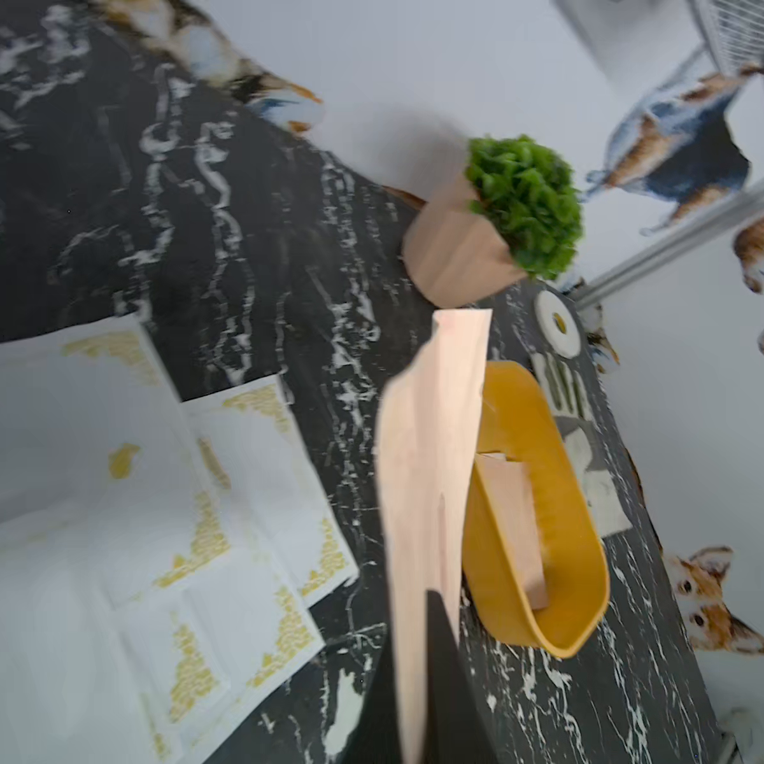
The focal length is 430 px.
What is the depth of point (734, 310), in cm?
72.2
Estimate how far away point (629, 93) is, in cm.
51.3
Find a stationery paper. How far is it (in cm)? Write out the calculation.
Pixel: (249, 438)
Endpoints: (229, 389), (317, 600)
Apparent span = √((317 - 229)² + (600 - 389)²) = 229 px
Physical span ≈ 14.2 cm
Distance from the camera = focal length · physical span / apparent span = 430 · 14.2 / 229 = 26.7 cm
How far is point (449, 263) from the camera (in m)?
0.449
